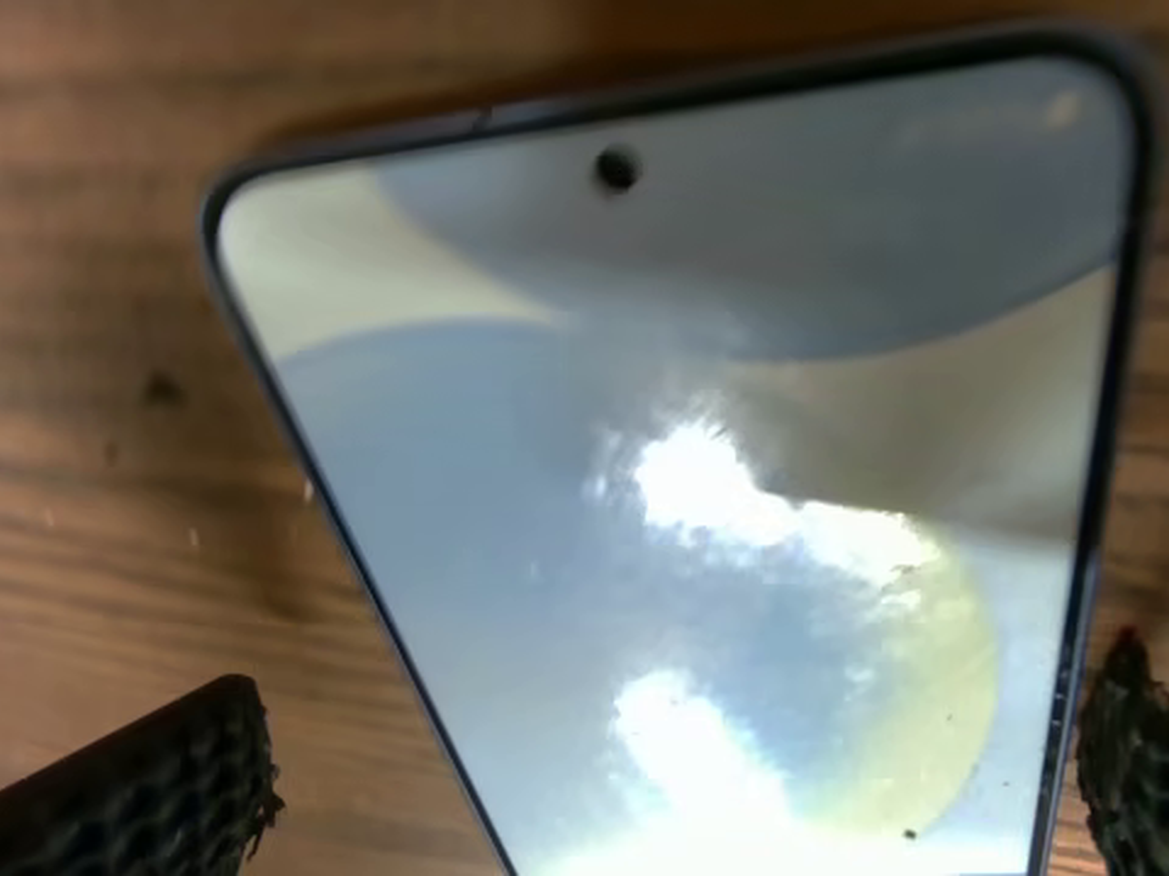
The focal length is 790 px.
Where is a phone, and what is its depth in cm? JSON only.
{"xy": [683, 332], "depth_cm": 6.6}
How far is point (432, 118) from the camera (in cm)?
6.4
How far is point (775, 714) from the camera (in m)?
0.089
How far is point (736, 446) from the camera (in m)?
0.071
